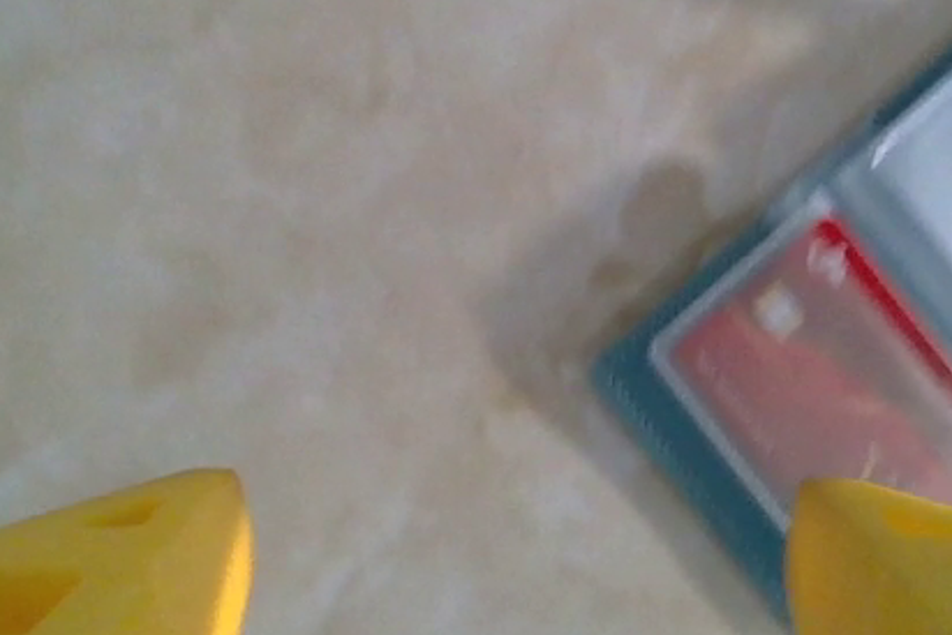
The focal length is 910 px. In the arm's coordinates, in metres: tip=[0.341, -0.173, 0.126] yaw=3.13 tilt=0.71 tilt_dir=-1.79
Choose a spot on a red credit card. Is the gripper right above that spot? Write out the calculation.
Red credit card: at (812, 377)
Going straight down, the gripper lands at: (424, 462)
Gap right in the picture: about 0.089 m
Gap up in the picture: about 0.020 m
Picture right, in the arm's axes = (cos(yaw), sin(yaw)) = (cos(3.13), sin(3.13)) = (-1.000, 0.012)
Picture up, in the arm's axes = (-sin(yaw), cos(yaw)) = (-0.012, -1.000)
Move = gap right * picture right + gap up * picture up = 0.089 * (-1.000, 0.012) + 0.020 * (-0.012, -1.000) = (-0.089, -0.019) m
Goal = tip + move = (0.341, -0.173) + (-0.089, -0.019) = (0.252, -0.192) m
Distance to move = sqrt((-0.089)^2 + (-0.019)^2) = 0.091 m
Lined up (within 0.02 m)? 0.091 >= 0.02, so no
